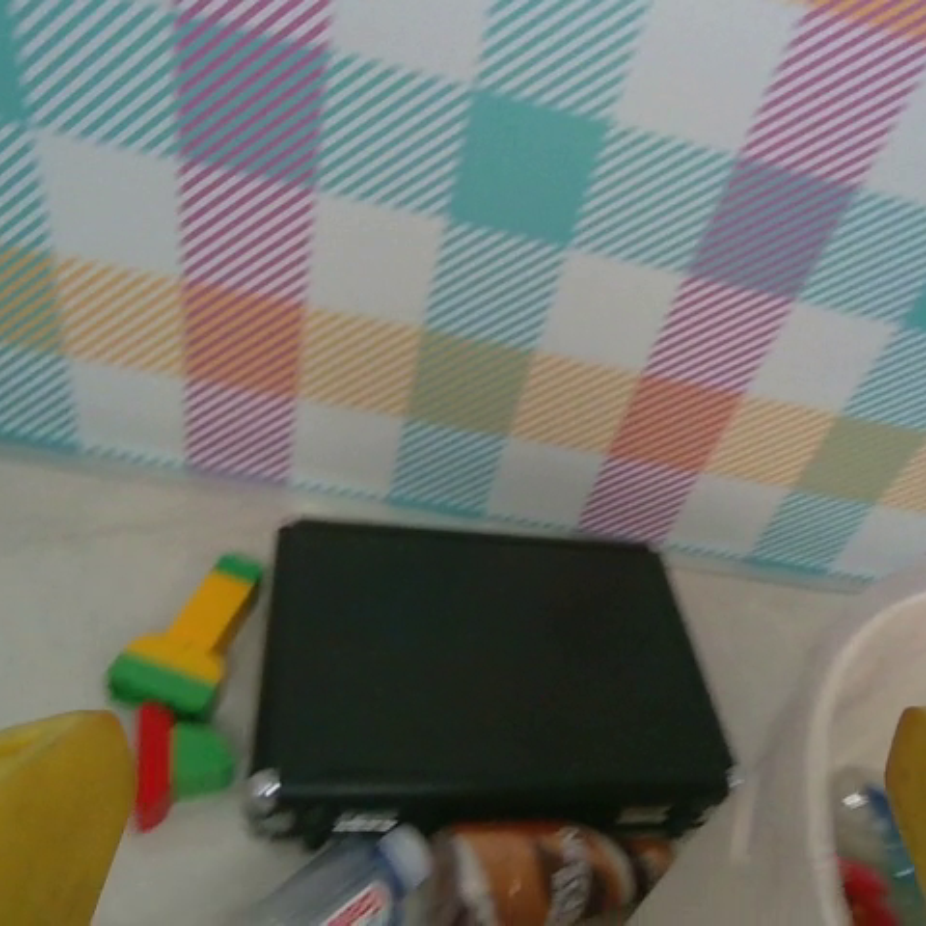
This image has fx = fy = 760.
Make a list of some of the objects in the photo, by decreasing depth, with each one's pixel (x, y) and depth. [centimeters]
- green and yellow toy: [180, 668]; 46.6 cm
- black case: [429, 680]; 46.4 cm
- red object: [155, 722]; 43.7 cm
- plastic bottle: [512, 872]; 39.7 cm
- plastic bottle: [352, 882]; 38.5 cm

